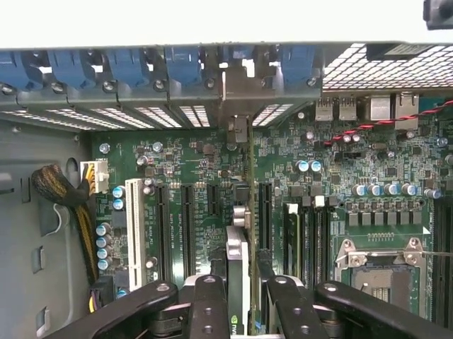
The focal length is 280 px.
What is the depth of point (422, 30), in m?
0.072
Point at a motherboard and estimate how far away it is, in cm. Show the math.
Pixel: (342, 208)
Edges: (106, 192), (434, 215)
Span in the image = √((434 - 106)² + (215 - 192)²) = 329 px
True span ≈ 26.8 cm
Distance = focal length · true span / span in the image = 280 · 26.8 / 329 = 22.8 cm
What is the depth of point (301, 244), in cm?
22.3
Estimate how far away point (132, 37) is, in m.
0.070
